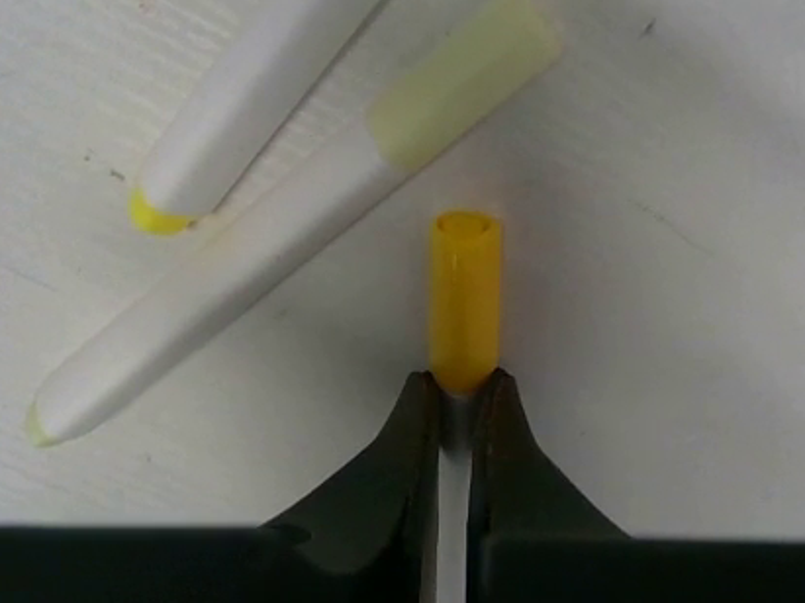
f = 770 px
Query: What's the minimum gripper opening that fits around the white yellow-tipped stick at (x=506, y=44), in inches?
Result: Around 0.5 in, I'd say.
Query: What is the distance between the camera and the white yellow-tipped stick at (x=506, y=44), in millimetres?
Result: Close to 112 mm.
